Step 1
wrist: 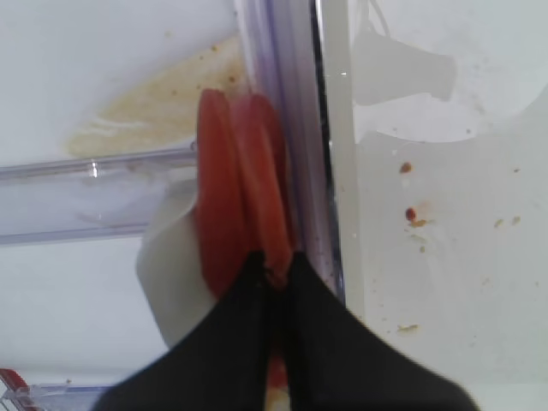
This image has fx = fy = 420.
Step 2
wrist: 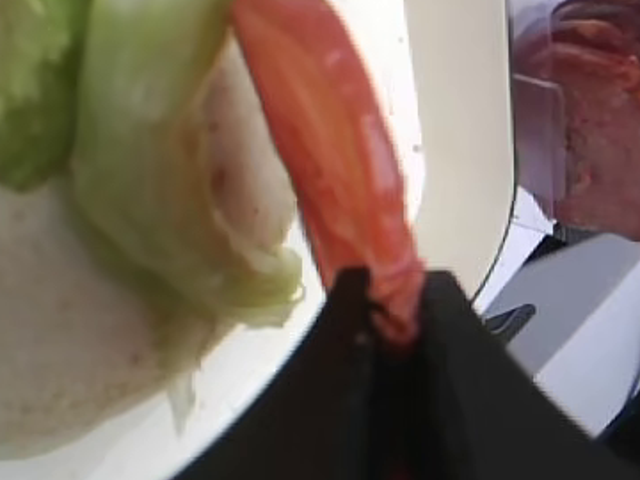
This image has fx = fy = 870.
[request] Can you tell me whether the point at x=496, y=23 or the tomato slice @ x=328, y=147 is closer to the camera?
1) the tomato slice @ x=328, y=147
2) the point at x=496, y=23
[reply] 1
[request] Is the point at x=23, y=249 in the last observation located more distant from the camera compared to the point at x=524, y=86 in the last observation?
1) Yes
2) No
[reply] 2
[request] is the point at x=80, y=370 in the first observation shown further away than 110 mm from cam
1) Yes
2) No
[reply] 1
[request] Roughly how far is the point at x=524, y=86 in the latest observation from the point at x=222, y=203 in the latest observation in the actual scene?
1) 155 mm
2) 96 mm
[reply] 2
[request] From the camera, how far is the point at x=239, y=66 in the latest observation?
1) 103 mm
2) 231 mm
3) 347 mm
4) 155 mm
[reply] 4
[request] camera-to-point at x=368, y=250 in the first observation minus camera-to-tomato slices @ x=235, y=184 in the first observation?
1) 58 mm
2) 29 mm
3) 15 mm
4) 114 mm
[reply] 1
